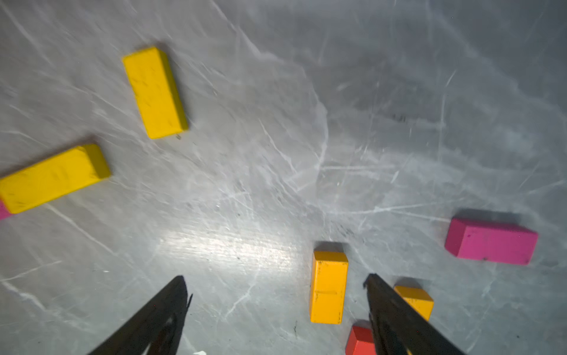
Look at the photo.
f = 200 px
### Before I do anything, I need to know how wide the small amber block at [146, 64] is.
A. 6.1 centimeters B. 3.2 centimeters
B. 3.2 centimeters

